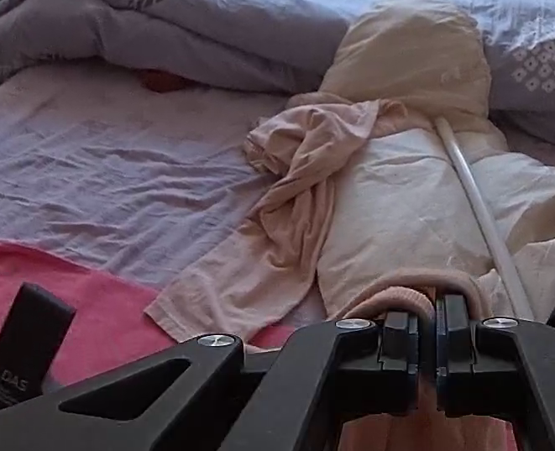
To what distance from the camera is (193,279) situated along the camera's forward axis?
66.6 centimetres

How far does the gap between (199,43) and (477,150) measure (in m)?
0.51

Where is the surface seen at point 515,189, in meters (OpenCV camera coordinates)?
(0.292, -0.042, 0.734)

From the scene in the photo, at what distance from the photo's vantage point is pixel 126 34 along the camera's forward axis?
104.5cm

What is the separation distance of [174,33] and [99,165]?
0.31 meters

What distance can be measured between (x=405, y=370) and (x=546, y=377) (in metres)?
0.02

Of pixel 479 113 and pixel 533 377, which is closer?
pixel 533 377

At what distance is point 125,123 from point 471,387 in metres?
0.93

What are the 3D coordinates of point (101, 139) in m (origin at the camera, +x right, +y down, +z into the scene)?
(-0.268, -0.120, 0.909)

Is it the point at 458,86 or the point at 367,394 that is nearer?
the point at 367,394

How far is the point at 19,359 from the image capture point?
310 mm

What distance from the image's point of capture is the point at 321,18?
1003 mm

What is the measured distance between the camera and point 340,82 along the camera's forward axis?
3.098 feet

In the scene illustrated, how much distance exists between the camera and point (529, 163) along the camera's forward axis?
2.576 feet

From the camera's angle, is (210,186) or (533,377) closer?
(533,377)

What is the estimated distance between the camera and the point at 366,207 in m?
0.71

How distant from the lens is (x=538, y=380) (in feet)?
0.24

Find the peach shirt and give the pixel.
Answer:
[416,293]
